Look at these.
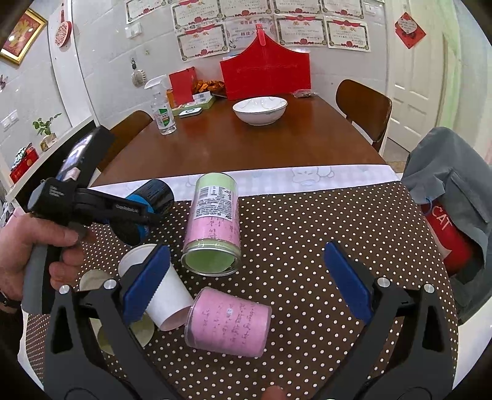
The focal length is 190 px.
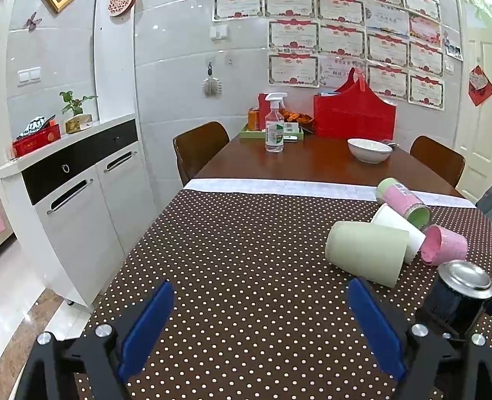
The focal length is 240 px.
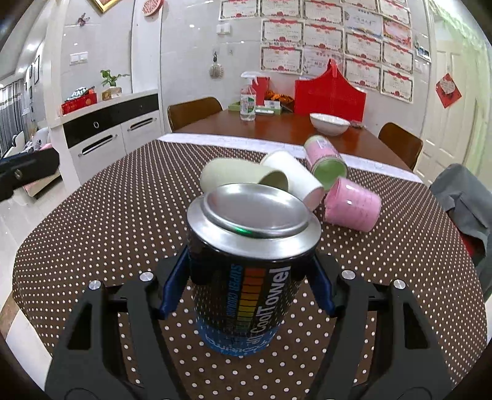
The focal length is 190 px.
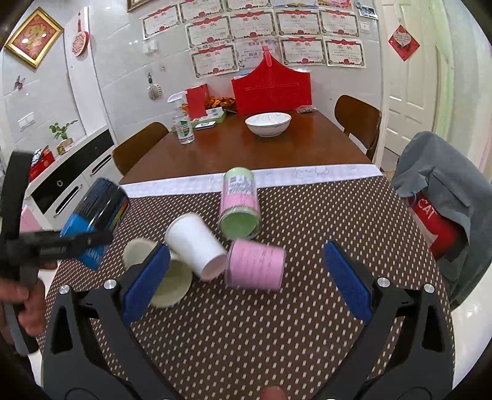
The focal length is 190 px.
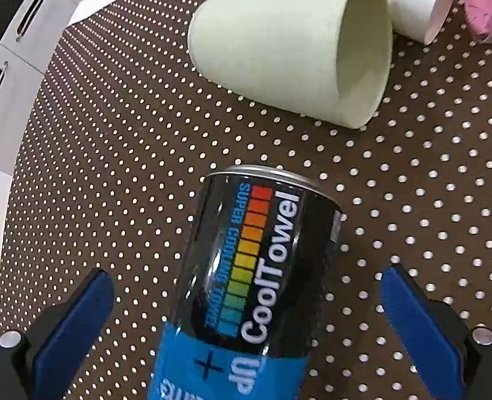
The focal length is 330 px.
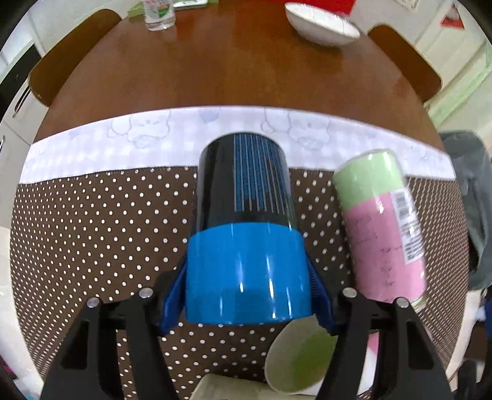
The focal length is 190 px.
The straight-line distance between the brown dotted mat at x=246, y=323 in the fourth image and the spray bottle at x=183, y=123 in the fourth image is 72.2 centimeters.
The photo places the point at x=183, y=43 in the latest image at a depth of 26.3 centimeters.
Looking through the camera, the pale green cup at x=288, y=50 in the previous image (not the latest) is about 13.4 centimeters away.
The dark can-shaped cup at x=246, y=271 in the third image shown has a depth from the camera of 6.8 centimeters.
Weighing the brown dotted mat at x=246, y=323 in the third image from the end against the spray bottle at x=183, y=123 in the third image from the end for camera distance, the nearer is the brown dotted mat.
